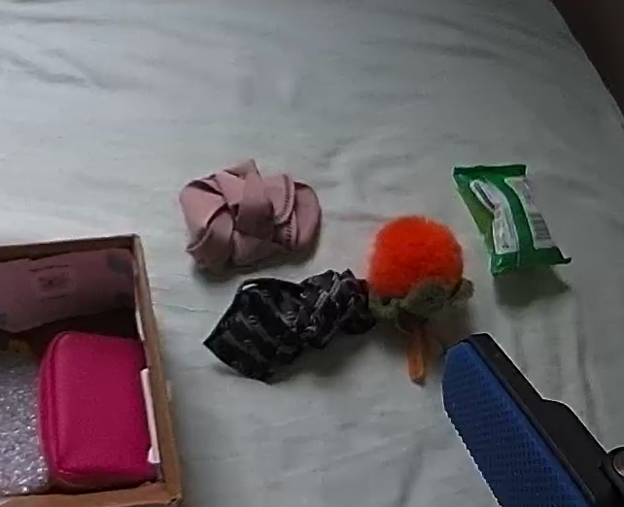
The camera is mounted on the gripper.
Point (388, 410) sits 16.3 inches from the camera.
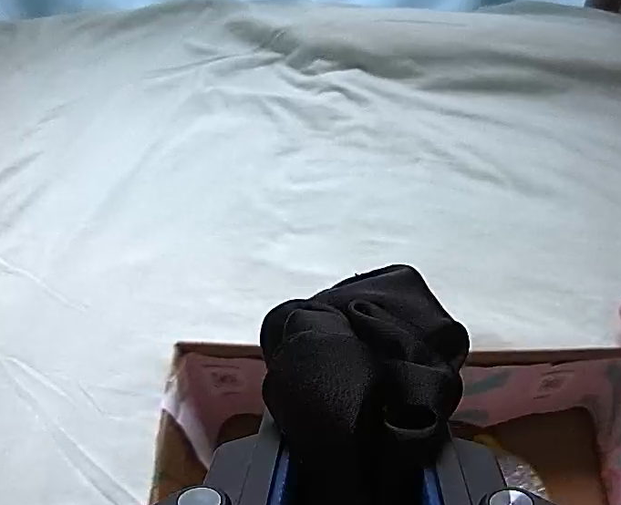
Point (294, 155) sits 22.2 inches from the camera.
